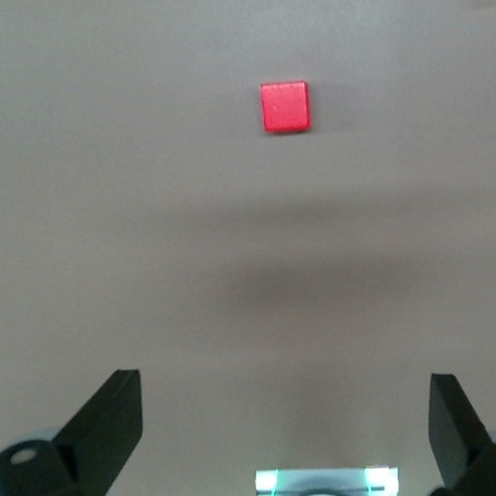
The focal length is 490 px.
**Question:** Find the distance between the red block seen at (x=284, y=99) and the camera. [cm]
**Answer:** 51.2

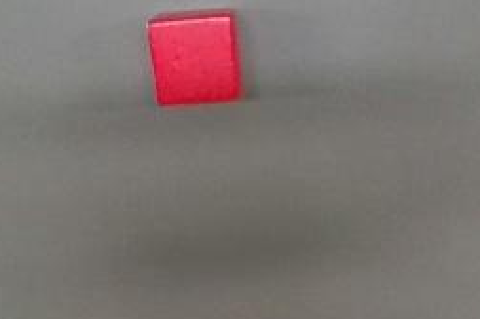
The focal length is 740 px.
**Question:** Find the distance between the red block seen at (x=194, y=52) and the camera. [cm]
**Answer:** 42.2

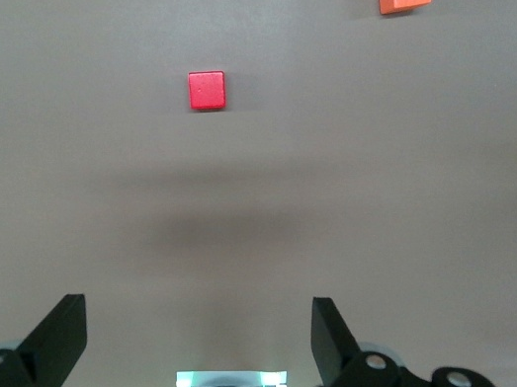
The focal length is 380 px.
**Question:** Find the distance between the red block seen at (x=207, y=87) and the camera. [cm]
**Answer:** 52.5

